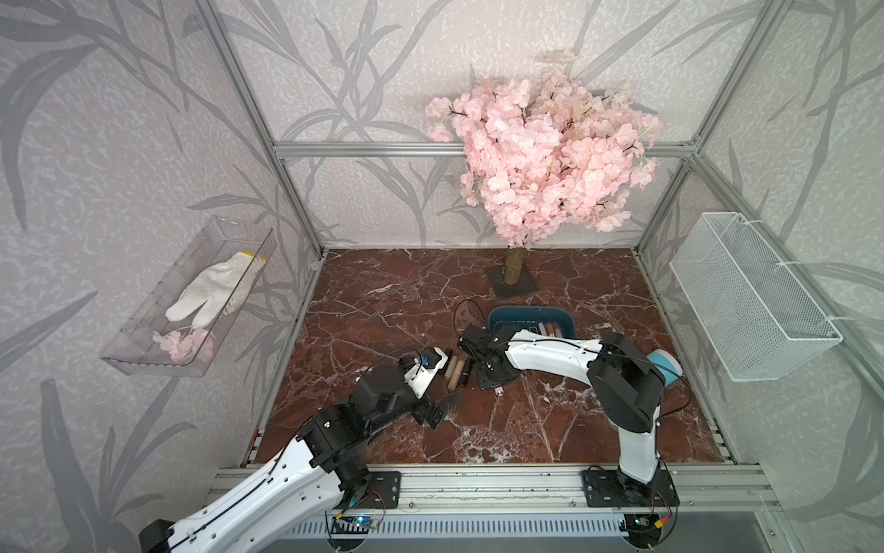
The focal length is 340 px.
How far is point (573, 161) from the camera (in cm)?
69.5
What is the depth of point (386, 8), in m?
0.73
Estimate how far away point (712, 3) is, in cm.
73.5
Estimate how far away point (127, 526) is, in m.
0.57
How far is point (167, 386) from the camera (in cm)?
65.4
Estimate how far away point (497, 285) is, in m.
1.13
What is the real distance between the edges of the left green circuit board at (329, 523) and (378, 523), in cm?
10.5
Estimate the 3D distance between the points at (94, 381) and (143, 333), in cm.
9.6
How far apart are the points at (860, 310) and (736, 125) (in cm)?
50.5
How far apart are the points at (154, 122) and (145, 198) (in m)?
0.14
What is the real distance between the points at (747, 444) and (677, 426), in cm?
16.3
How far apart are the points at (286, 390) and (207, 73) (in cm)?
77.3
